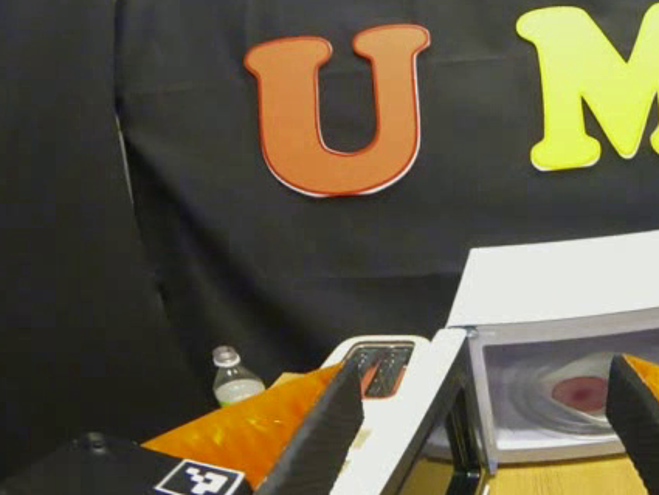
**Question:** Give an estimate of the distance between the small bottle at pixel (x=230, y=376) and the toaster at pixel (x=374, y=354). Use m. Return JSON.
**Answer:** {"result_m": 0.164}

**Question:** Say whether the small bottle at pixel (x=230, y=376) is located less than 1 m from the camera that shot this. Return JSON.
**Answer:** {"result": true}

**Question:** Taking the white microwave at pixel (x=650, y=289) as the reference, how far behind it is the toaster at pixel (x=374, y=354) in depth (m)? Return JSON.
**Answer:** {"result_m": 0.176}

**Question:** Checking: how far is pixel (x=555, y=149) from the white microwave at pixel (x=650, y=289) (m)? Return JSON.
**Answer:** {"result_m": 0.350}

**Question:** I'm wondering how far pixel (x=238, y=169) is from pixel (x=202, y=14). Use m. Return JSON.
**Answer:** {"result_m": 0.306}

**Question:** How far into the scene is pixel (x=202, y=14), counting from the camera (m)? Return JSON.
**Answer:** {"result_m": 0.747}

